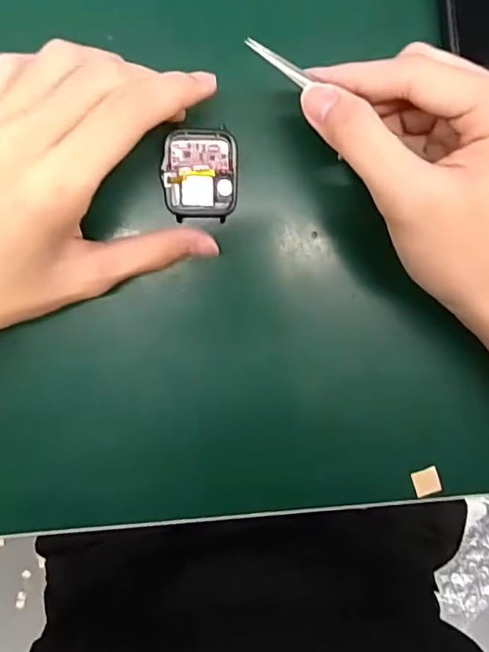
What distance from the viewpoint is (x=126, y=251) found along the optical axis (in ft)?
0.81

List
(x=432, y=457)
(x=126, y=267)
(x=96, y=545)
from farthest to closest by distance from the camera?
(x=96, y=545)
(x=432, y=457)
(x=126, y=267)

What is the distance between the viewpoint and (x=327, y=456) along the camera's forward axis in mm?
359

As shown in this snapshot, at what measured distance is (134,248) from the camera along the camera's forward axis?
0.820 ft

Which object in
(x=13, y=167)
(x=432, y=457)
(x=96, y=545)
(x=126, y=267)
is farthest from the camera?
(x=96, y=545)

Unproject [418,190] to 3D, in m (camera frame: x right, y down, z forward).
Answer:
(0.072, -0.057, 0.209)

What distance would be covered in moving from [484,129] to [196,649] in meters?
0.48

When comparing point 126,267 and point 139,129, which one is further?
point 126,267

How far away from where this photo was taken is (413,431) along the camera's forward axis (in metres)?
0.34

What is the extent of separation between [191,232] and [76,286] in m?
0.06

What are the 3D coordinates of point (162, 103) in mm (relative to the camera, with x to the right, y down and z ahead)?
(-35, -94, 214)

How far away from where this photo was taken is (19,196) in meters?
0.20

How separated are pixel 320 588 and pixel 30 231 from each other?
0.44m

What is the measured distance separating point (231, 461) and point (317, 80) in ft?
0.81

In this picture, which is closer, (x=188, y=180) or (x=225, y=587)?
(x=188, y=180)

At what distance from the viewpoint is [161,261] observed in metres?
0.26

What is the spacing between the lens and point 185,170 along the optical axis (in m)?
0.26

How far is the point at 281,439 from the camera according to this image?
1.193 feet

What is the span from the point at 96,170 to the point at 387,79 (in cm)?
12.9

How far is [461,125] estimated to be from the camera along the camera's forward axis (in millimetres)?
210

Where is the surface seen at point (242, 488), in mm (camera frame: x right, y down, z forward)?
(-1, 113, 362)

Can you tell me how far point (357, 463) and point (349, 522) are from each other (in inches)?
7.34

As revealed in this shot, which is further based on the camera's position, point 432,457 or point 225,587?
point 225,587
